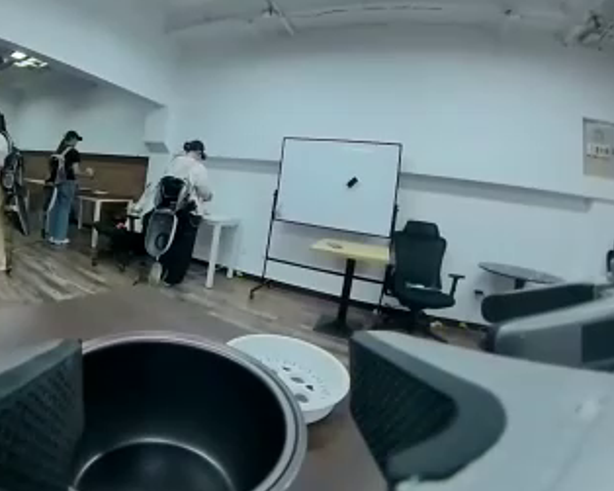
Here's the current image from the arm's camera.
How far is the spot at x=438, y=67 from me, looking through this camera? Answer in feet. Round it.

about 9 ft

How far does the spot at x=395, y=165 lie from the point of view of this shot? Answer in feet. Round it.

about 9 ft

What's the range from the camera to the spot at x=145, y=118? Answer in feet. Round it.

about 11 ft

distance from camera to the spot at x=251, y=79? Answer in feet. Round it.

about 10 ft

For this image, determine the depth of the spot at x=47, y=12. Answer in feet. Round it.

about 5 ft

Has the spot at x=292, y=196 got more than 20 ft of space between it and the camera? Yes or no?

no

Tell me the distance between the camera and the spot at x=85, y=261. Answer in feet. Round it.

about 9 ft

